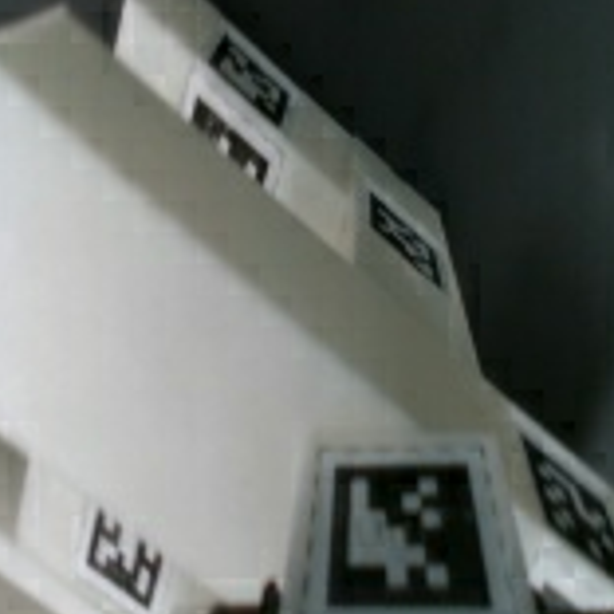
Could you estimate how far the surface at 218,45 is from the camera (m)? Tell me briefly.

0.171 m from the camera.

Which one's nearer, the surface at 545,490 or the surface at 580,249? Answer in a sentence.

It's the surface at 545,490.

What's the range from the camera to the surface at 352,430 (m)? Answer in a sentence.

The surface at 352,430 sits about 0.101 m away.

